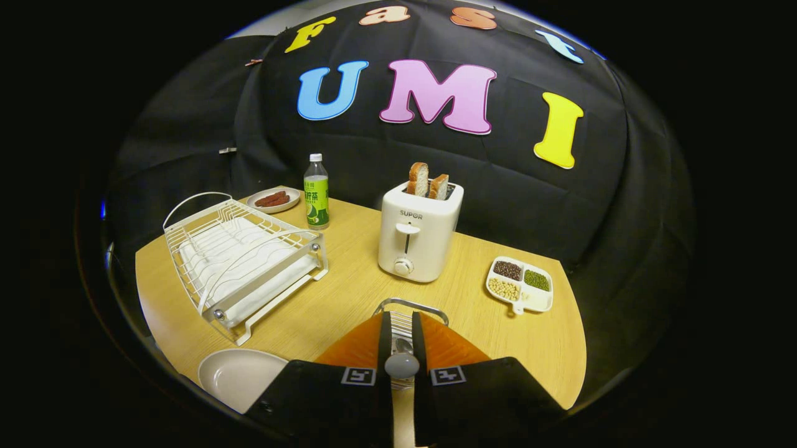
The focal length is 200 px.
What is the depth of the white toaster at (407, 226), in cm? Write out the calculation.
Real size ≈ 12.1 cm
Opposite edges: (381, 221), (452, 236)
Size in the image = √((452 − 381)² + (236 − 221)²) = 73 px
Depth = focal length × real size ÷ size in the image = 200 × 12.1 ÷ 73 = 33.2 cm
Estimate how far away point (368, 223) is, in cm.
56.9
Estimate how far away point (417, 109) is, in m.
0.524
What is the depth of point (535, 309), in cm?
29.8
